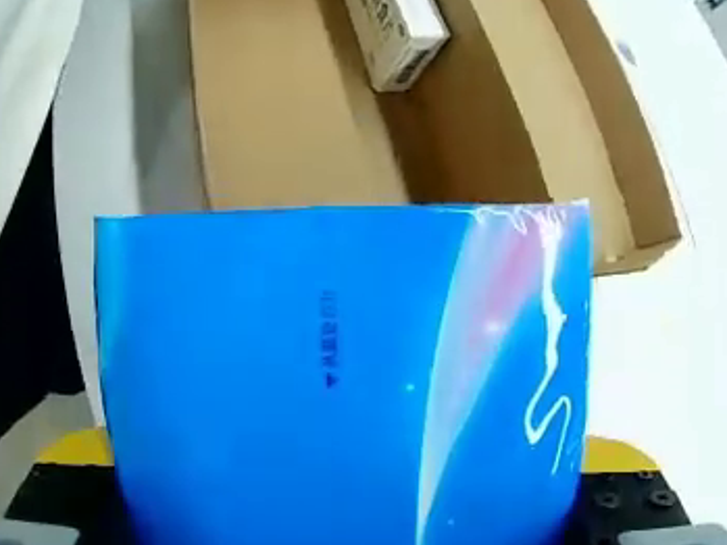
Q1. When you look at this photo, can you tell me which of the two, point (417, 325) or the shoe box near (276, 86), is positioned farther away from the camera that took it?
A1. The shoe box near (276, 86)

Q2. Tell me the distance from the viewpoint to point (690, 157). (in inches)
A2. ~17.5 inches

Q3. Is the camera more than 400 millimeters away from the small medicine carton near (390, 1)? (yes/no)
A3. No

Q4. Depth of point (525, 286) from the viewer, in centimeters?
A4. ~7.1 centimeters

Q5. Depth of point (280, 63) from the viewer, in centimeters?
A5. ~26.1 centimeters

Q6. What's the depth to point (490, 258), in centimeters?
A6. ~7.0 centimeters

